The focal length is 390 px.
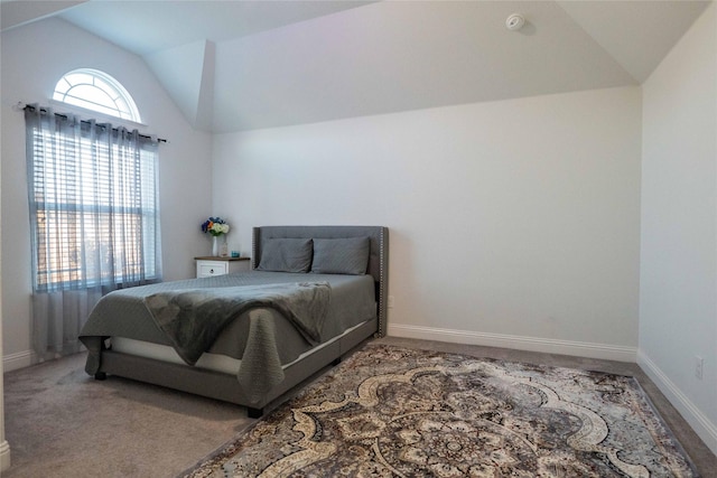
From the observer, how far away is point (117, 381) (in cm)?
275

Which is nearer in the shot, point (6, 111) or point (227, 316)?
point (227, 316)

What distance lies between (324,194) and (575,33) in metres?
2.67

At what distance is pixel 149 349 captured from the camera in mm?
2600

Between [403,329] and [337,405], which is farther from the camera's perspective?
[403,329]

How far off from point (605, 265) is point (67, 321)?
4594 mm

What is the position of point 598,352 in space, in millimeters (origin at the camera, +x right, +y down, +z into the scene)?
(2044, 962, 3309)

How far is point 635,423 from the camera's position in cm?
215

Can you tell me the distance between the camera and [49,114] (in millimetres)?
3170

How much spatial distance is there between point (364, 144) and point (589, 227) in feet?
7.44

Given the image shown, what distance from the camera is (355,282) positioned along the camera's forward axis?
3.49 m

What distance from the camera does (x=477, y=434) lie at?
6.64ft

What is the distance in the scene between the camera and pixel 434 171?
3.85m

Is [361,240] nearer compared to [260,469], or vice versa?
[260,469]

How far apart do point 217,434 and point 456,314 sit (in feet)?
8.04

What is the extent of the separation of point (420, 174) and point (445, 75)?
0.93m

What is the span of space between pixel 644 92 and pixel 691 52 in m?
0.93

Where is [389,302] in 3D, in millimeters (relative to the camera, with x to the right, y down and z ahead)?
(321, 666, 4055)

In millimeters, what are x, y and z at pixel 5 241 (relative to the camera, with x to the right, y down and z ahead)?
(-2665, 17, 2934)

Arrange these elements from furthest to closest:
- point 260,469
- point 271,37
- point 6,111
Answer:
point 271,37, point 6,111, point 260,469

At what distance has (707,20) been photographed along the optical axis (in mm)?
2059

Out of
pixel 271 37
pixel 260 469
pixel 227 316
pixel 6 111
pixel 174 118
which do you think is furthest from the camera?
pixel 174 118

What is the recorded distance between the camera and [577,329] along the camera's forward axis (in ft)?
11.1
